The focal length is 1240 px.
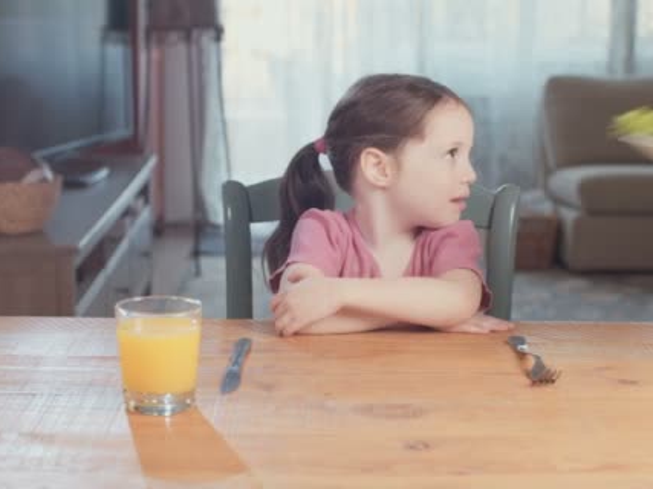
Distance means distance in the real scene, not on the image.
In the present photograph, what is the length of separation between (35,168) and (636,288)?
253 cm

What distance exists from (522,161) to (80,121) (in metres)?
2.42

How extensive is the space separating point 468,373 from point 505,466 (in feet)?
0.86

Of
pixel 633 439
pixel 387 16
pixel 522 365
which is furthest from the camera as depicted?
pixel 387 16

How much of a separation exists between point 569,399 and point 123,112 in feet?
11.9

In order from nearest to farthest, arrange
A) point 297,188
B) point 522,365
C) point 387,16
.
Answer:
point 522,365 < point 297,188 < point 387,16

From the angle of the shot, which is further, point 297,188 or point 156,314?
point 297,188

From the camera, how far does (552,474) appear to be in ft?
3.14

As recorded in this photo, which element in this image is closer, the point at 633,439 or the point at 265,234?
the point at 633,439

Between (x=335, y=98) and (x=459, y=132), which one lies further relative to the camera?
(x=335, y=98)

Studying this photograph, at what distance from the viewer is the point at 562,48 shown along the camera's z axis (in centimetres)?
558

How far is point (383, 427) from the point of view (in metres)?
1.06

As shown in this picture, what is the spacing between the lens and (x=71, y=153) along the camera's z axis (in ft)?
12.5

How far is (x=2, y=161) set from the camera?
2859mm

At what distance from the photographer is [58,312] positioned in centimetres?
266

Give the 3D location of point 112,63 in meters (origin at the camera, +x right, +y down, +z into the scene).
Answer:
(-0.76, -0.65, 4.40)

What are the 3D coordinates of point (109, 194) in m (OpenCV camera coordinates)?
(-0.61, -0.14, 3.45)

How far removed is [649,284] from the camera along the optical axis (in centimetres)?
466

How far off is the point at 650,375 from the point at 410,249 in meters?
0.40

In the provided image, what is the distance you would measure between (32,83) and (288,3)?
2240mm

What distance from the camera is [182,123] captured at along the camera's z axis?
565 centimetres

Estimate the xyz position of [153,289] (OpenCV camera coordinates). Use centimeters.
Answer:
(-62, 16, 443)

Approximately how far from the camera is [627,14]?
5563 millimetres
